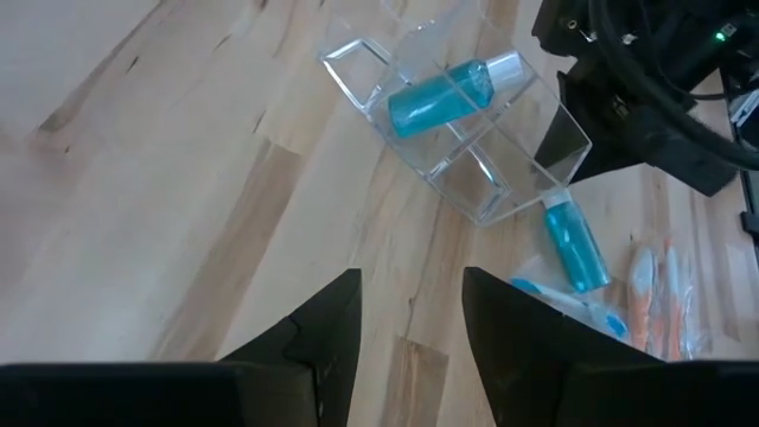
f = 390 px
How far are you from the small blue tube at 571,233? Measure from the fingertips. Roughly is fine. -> Roughly 0.24 metres.
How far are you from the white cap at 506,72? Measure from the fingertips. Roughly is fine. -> Roughly 0.17 metres.
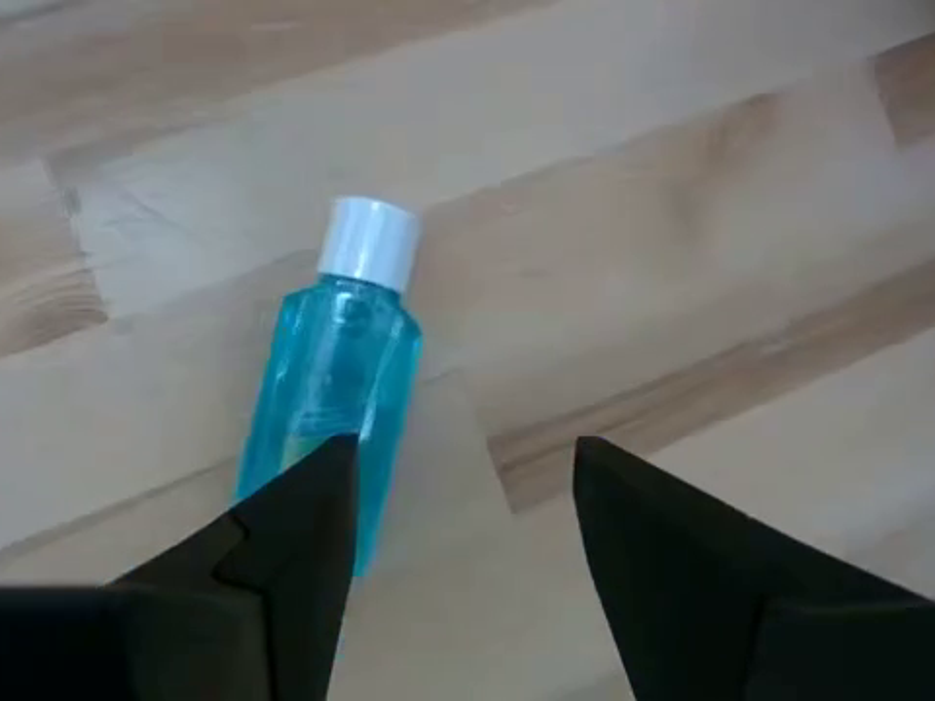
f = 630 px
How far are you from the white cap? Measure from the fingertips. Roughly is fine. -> Roughly 0.06 metres.
